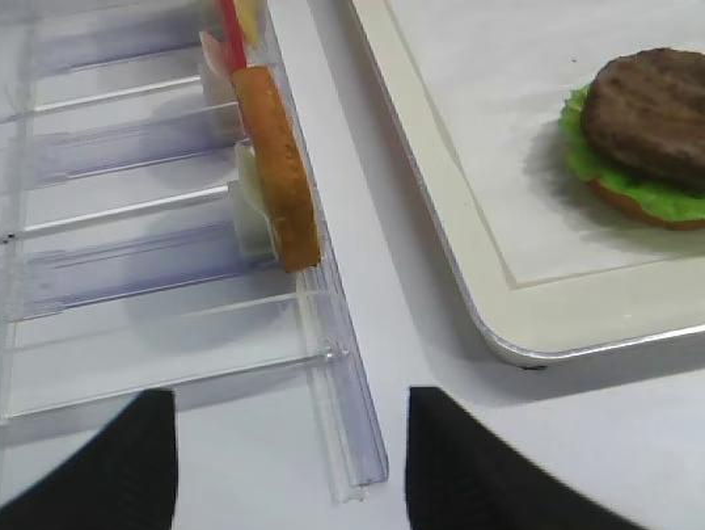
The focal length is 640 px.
Q1. What's the horizontal offset of the meat patty at (645, 104) from the tool tip in this view in cm? Tell me briefly.
A1. Estimate: 18.1cm to the right.

Q2. Does the hand have to go higher or lower in its camera image to point at the meat patty at (645, 104)? Tell me briefly.
A2. Looks like up.

